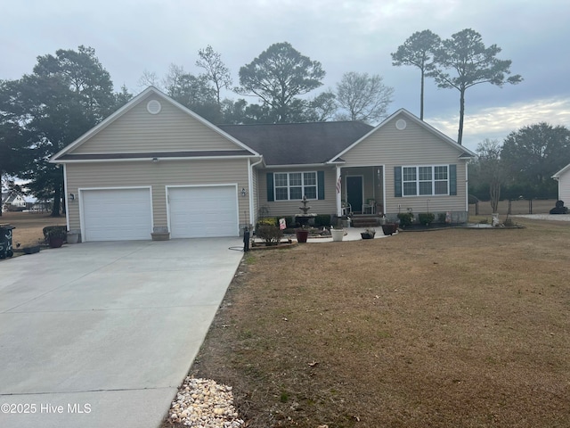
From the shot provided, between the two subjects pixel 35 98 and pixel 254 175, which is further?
pixel 35 98

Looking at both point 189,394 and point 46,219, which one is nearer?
point 189,394

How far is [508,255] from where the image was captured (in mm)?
9500

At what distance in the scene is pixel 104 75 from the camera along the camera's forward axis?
4078 cm

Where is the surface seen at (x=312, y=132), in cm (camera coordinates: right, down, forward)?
(157, -470, 2184)

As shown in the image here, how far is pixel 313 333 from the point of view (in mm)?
4559

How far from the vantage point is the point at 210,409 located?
3041 mm

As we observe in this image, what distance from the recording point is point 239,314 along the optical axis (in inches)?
214

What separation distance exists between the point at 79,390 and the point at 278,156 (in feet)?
54.4

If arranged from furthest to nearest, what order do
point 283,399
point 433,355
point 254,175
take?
point 254,175, point 433,355, point 283,399

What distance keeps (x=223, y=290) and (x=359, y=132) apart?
17008mm

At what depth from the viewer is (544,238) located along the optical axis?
12594 mm

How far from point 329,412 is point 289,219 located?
15.2 metres

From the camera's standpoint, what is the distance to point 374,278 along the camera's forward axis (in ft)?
24.3

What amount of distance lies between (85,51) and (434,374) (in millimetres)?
49120

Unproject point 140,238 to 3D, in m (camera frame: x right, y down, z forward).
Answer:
(-5.78, 0.98, 15.15)

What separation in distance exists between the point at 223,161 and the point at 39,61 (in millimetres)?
35029

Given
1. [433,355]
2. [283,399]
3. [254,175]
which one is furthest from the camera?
[254,175]

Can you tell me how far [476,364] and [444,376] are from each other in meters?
0.47

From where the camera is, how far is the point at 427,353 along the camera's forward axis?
393 cm

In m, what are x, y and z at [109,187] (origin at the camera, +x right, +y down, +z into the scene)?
(-6.94, -1.04, 14.95)

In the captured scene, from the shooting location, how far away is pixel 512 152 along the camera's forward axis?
162ft

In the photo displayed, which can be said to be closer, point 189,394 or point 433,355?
point 189,394
